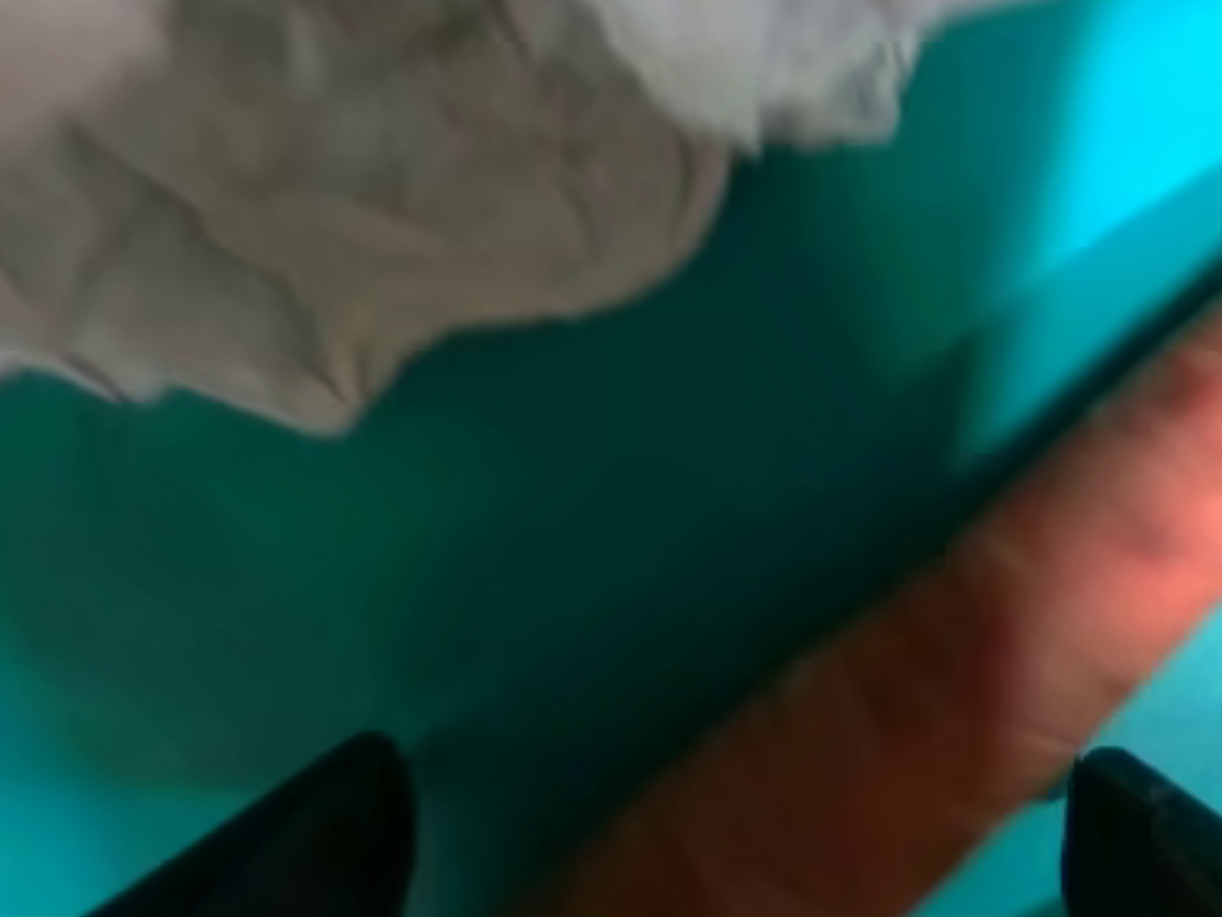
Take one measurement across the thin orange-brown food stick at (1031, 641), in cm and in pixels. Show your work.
True span ≈ 2.0 cm
Edges: (949, 550), (1102, 720)
Span in the image = √((1102 − 949)² + (720 − 550)²) = 229 px
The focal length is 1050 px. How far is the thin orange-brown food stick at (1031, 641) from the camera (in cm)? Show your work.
Depth = focal length × true span / span in the image = 1050 × 2.0 / 229 = 9.2 cm
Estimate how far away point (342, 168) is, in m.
0.074
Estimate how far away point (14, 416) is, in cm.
8.6
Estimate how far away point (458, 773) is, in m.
0.102
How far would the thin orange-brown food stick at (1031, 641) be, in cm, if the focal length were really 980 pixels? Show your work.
Depth = focal length × true span / span in the image = 980 × 2.0 / 229 = 8.6 cm
